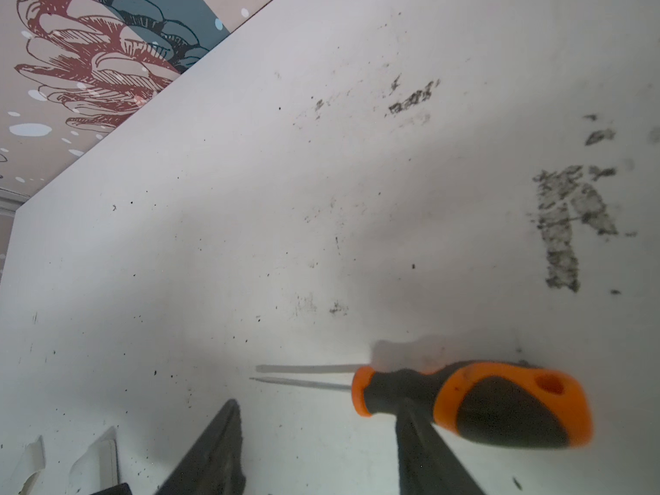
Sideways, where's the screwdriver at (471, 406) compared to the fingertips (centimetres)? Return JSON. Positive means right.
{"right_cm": 5.4}
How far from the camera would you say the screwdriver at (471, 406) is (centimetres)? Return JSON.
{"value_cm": 10.2}
